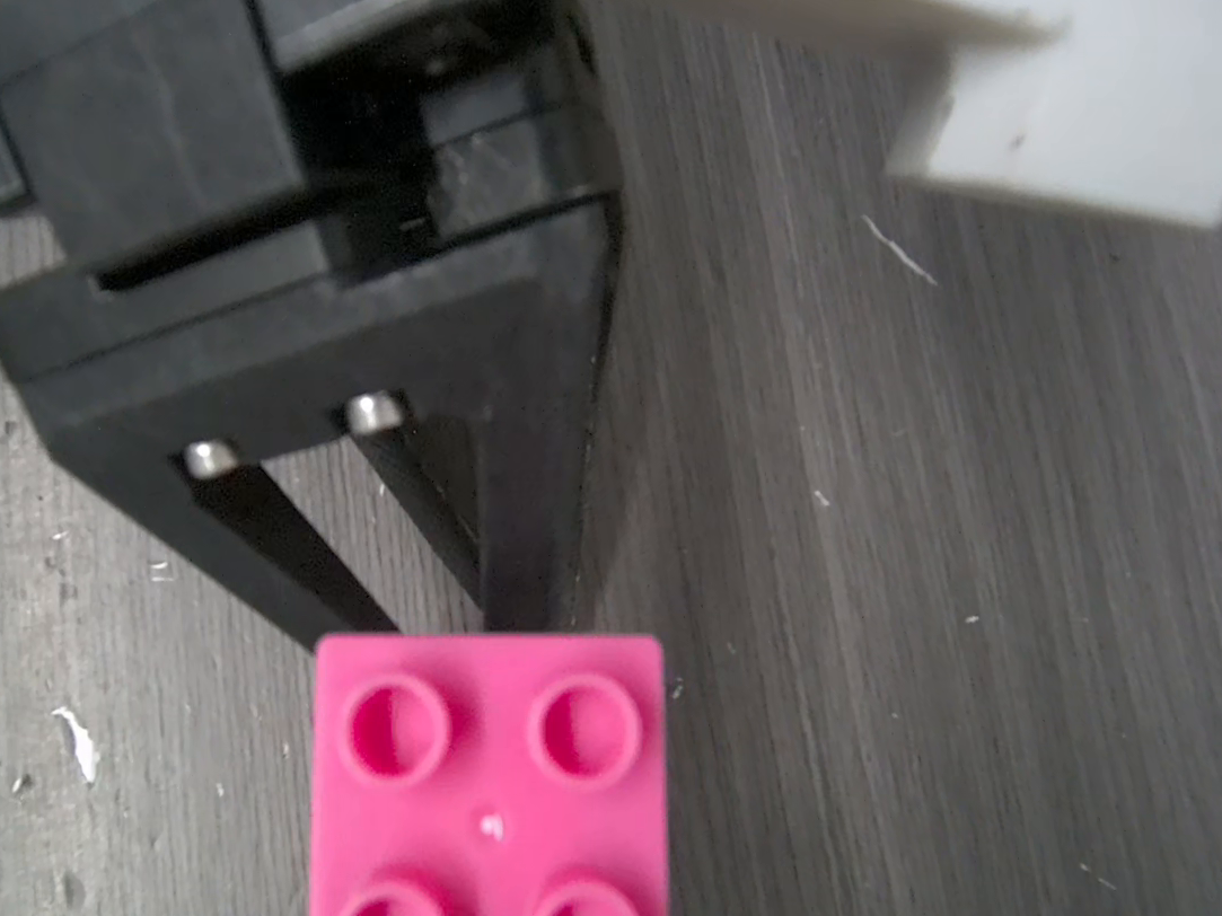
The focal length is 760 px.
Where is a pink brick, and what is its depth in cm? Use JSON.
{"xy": [488, 758], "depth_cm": 7.2}
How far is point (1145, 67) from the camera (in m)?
0.076
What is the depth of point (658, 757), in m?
0.072
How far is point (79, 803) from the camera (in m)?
0.155
